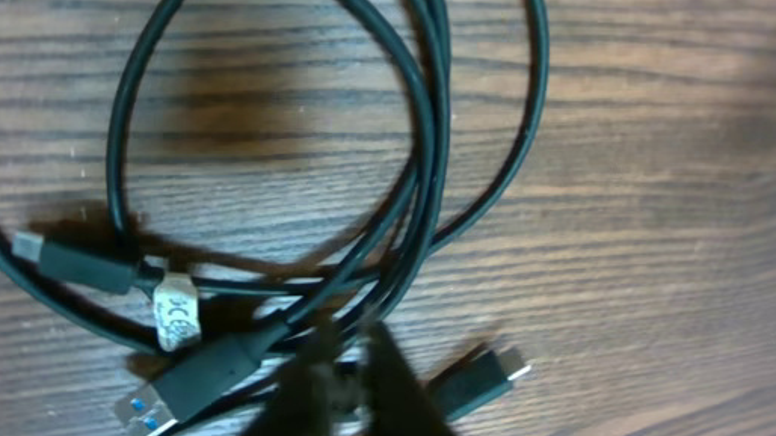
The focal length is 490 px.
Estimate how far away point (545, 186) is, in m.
0.145
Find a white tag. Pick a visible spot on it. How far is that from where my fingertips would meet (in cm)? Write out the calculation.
Where the fingertips would meet: pixel (352, 343), depth ≈ 9.5 cm
White tag: pixel (175, 313), depth ≈ 12.5 cm
Forward = object depth - fingertip depth = 12.5 - 9.5 = 3.0 cm
Right of the fingertips ≈ -4.6 cm
Down from the fingertips ≈ 0.3 cm
Total distance = √(forward² + right² + down²) = √(3.0² + (-4.6)² + 0.3²) = 5.5 cm
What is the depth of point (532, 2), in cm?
12.8
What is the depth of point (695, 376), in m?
0.181
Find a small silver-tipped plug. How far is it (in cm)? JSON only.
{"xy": [495, 368], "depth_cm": 15.1}
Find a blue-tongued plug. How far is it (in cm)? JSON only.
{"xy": [145, 409], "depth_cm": 13.0}
